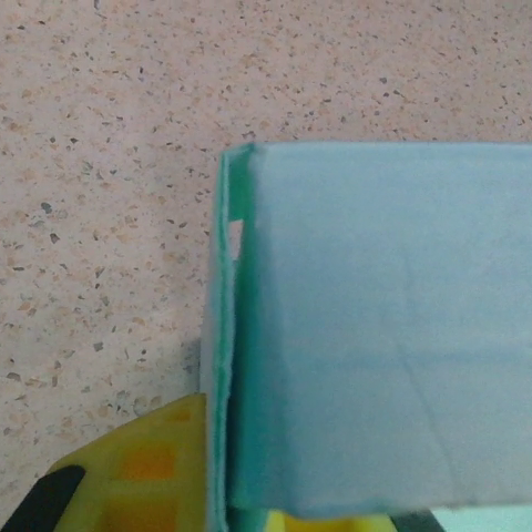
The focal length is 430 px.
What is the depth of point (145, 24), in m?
0.19
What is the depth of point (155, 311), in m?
0.14
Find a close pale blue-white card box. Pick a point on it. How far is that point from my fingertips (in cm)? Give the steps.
Where the fingertips would meet: pixel (224, 423), depth ≈ 9.3 cm
Close pale blue-white card box: pixel (389, 333), depth ≈ 4.4 cm
Forward = object depth - fingertip depth = 4.4 - 9.3 = -4.9 cm
Right of the fingertips ≈ 1.6 cm
Down from the fingertips ≈ -2.7 cm
Distance = √(forward² + right² + down²) = √((-4.9)² + 1.6² + (-2.7)²) = 5.8 cm
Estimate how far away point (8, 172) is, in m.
0.15
